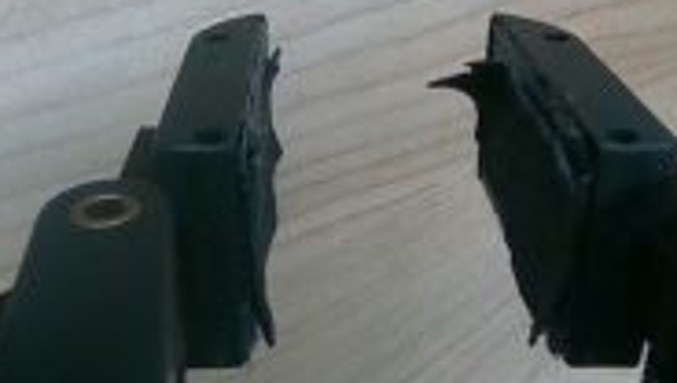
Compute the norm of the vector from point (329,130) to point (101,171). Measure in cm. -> 4.4
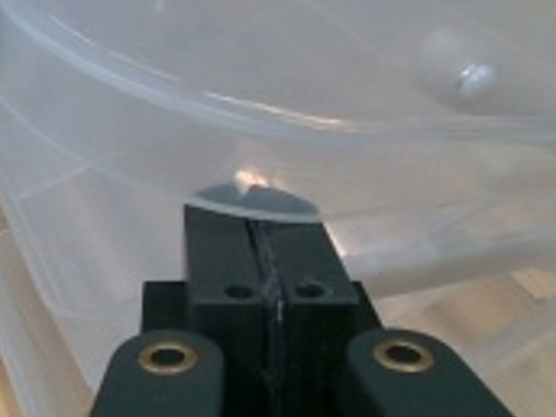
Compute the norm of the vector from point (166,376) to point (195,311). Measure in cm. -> 1.3
